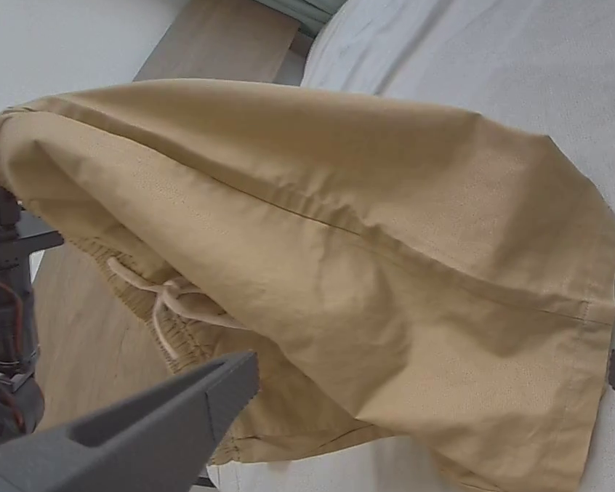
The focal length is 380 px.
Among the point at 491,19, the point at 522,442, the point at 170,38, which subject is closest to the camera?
the point at 522,442

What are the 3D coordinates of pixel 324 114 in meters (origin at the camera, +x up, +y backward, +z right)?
(0.078, -0.221, 0.008)

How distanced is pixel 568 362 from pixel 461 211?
113mm

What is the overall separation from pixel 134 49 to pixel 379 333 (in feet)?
4.297

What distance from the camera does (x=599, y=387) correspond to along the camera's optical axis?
17.9 cm

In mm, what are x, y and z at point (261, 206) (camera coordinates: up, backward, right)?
(23, -231, -28)

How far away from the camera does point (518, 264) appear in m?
0.194

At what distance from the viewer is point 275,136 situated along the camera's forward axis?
0.760 ft

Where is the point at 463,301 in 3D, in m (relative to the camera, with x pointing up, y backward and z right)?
(-0.034, -0.206, 0.087)

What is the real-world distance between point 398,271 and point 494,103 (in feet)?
0.799

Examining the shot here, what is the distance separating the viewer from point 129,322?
94.3 centimetres

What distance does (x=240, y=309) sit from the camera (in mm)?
221

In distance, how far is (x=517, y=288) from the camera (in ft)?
0.632

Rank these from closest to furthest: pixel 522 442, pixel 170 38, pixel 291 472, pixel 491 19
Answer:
pixel 522 442, pixel 491 19, pixel 291 472, pixel 170 38

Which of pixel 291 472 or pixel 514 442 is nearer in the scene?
pixel 514 442

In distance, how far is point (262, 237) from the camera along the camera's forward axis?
224 mm

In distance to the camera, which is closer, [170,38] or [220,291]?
[220,291]

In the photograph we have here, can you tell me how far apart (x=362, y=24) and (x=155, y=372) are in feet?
3.347

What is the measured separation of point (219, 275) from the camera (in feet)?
0.715

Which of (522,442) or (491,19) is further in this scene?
(491,19)

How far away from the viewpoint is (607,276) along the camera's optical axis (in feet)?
0.628

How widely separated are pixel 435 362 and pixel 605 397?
0.112m

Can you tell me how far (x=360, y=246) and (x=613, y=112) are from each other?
0.720ft
